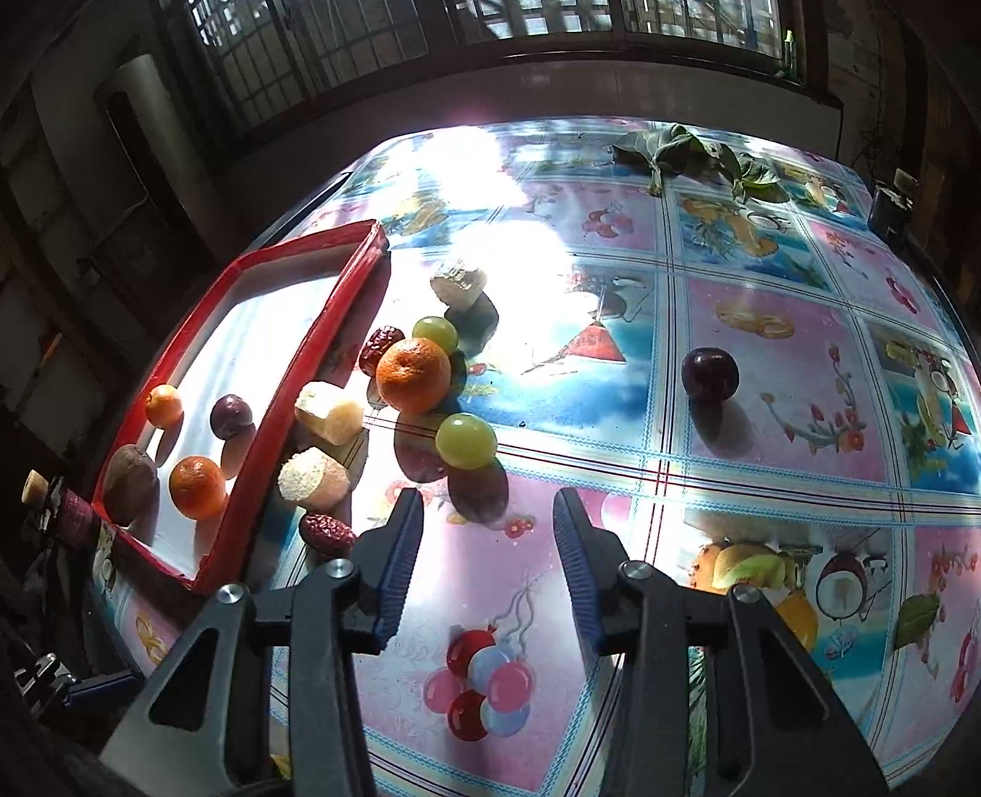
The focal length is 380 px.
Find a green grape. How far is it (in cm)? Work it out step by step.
Location: (465, 438)
Opposite edges: (435, 441), (496, 441)
Size in the image = 496 - 435 = 61 px
Actual size ~ 2.5 cm
Depth = focal length * actual size / size in the image = 380 * 2.5 / 61 = 15.6 cm
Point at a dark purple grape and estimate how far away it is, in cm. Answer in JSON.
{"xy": [710, 372], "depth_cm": 14.3}
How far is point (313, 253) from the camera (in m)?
0.309
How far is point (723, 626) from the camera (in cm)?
6.0
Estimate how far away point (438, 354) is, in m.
0.173
